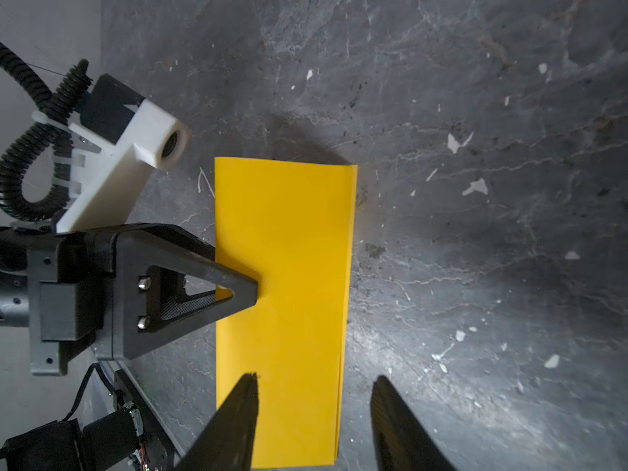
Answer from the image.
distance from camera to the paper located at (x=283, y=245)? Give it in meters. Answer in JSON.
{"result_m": 0.172}

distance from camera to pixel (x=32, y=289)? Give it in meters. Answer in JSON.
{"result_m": 0.122}

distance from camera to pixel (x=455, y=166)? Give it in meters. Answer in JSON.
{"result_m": 0.136}

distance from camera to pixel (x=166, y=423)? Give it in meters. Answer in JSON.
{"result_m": 0.365}

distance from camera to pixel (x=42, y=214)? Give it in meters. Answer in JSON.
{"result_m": 0.151}

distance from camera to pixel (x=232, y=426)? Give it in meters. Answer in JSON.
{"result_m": 0.069}

